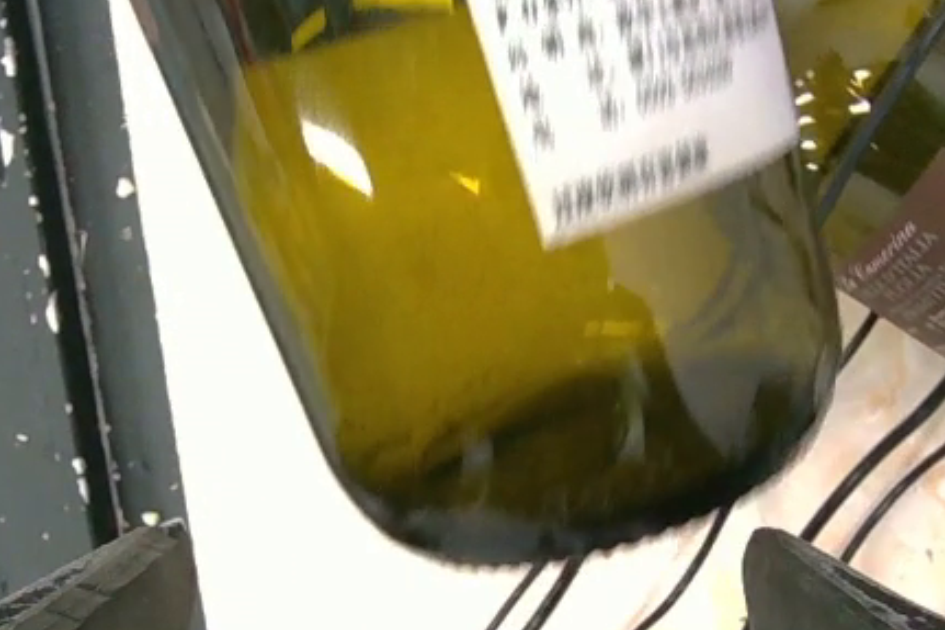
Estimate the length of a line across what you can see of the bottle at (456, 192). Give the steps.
True size ≈ 6.3 cm
Endpoints: (238, 245), (794, 111)
Size in the image = sqrt((794 - 238)^2 + (245 - 111)^2) = 572 px
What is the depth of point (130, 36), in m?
0.338
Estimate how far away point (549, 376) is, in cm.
10.0
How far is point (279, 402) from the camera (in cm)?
34.6
